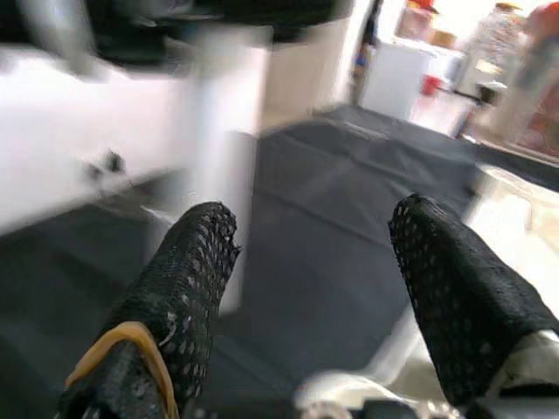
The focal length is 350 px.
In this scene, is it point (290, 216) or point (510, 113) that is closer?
point (290, 216)

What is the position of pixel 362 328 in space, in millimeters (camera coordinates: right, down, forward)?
(60, 95, 262)

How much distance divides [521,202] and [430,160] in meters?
0.194

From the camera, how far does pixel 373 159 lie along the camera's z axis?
590 millimetres

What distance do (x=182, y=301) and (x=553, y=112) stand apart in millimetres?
966

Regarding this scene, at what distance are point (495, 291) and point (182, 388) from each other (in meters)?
0.058

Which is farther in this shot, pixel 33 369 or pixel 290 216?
pixel 290 216

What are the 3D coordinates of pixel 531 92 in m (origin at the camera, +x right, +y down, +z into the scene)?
(0.560, -0.250, 0.783)

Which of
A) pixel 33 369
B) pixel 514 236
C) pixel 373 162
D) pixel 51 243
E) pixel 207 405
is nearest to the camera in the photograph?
pixel 207 405

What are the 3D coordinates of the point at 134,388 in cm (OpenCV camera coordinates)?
(-2.4, 2.9, 5.5)

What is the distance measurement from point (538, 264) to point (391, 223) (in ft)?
1.204

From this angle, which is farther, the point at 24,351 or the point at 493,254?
the point at 24,351

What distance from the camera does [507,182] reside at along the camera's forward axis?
1.644 feet

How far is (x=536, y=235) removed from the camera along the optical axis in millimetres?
420

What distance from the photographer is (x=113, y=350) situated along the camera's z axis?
56mm

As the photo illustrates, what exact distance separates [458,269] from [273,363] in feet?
0.607

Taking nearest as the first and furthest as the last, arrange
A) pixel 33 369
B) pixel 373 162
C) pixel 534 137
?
pixel 33 369, pixel 373 162, pixel 534 137

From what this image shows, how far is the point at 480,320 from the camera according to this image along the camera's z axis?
61mm

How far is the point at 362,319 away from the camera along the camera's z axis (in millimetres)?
270

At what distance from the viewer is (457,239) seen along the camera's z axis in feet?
0.237

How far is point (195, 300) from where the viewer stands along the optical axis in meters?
0.065

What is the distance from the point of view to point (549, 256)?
39.2 centimetres

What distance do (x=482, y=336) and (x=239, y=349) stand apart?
194 millimetres
